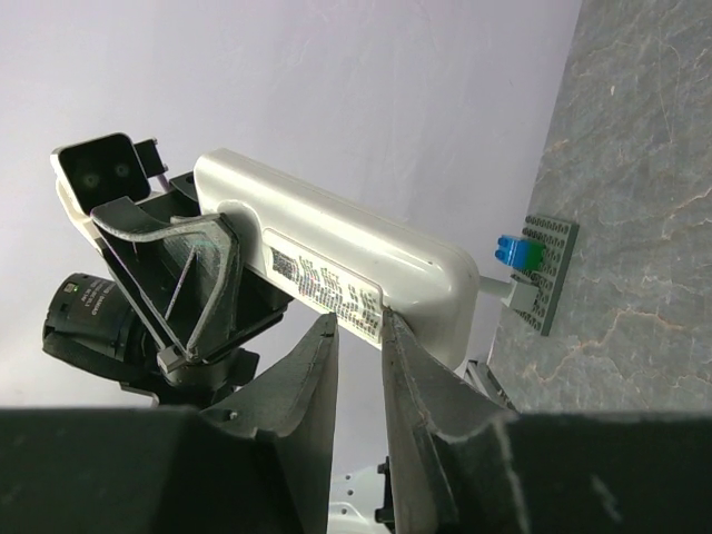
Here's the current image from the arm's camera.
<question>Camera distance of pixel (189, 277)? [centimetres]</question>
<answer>21.8 centimetres</answer>
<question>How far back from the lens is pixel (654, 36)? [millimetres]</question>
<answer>432 millimetres</answer>
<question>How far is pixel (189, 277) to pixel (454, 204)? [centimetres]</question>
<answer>56.6 centimetres</answer>
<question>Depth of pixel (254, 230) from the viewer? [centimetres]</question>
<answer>18.6 centimetres</answer>
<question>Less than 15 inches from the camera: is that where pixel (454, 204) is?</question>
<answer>no</answer>
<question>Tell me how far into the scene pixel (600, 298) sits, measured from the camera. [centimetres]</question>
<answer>44.1 centimetres</answer>
